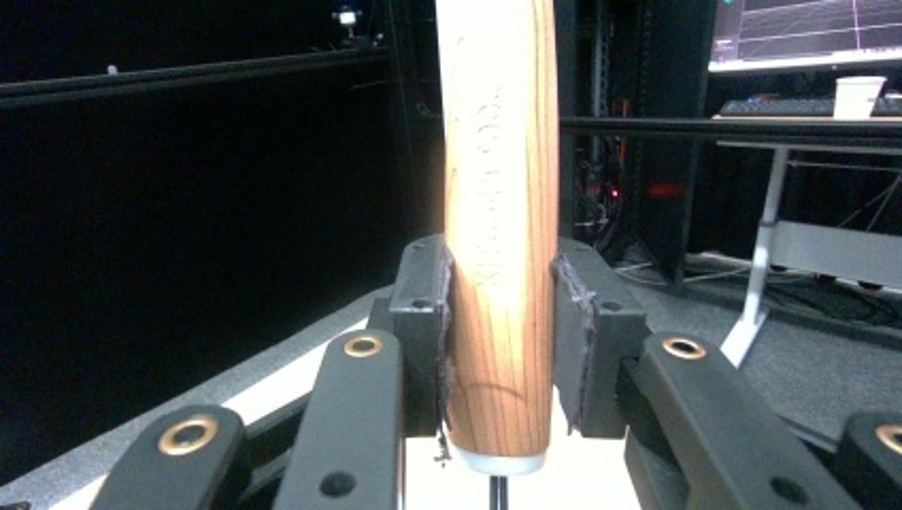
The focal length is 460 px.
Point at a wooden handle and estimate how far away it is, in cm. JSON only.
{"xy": [500, 160], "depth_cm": 8.9}
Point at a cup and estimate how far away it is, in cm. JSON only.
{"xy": [858, 96], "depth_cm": 98.5}
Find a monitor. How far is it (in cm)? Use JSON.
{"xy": [809, 32], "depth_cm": 121.4}
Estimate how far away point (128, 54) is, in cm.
102.1
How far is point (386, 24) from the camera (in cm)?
133.0
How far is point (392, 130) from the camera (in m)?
1.484
